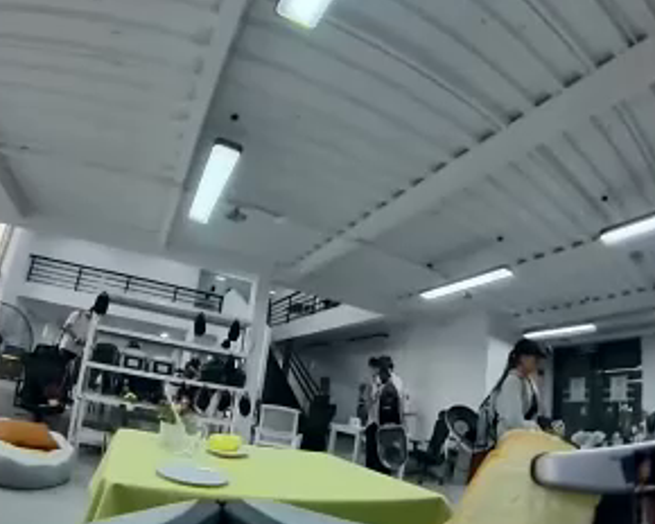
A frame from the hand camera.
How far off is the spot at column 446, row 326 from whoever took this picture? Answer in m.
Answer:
6.07 m
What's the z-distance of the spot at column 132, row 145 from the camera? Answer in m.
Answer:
2.65 m
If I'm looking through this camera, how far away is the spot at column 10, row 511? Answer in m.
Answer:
1.07 m
